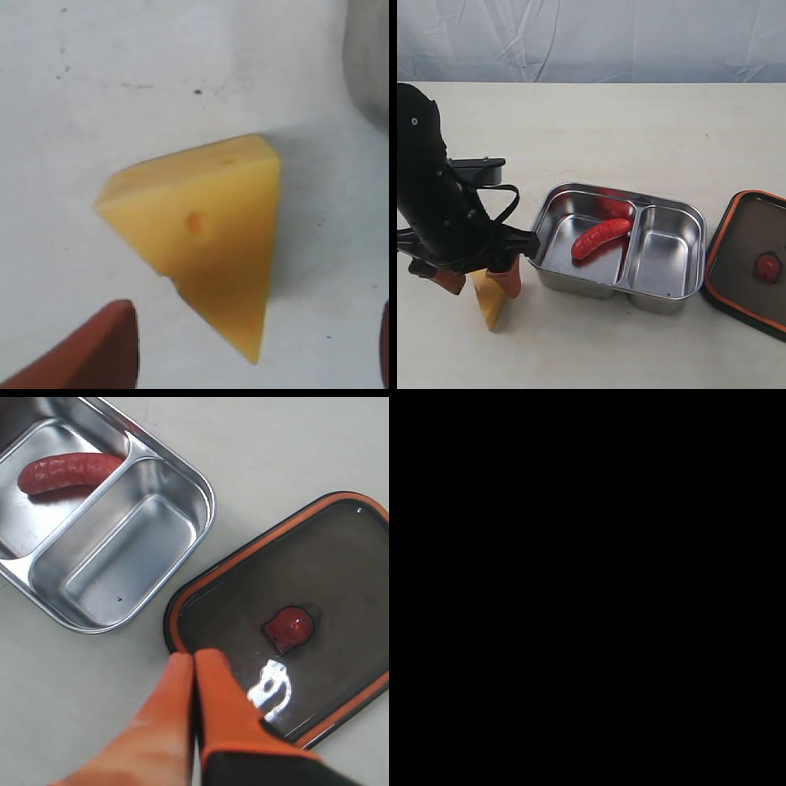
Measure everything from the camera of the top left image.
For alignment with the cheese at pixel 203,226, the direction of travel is left.
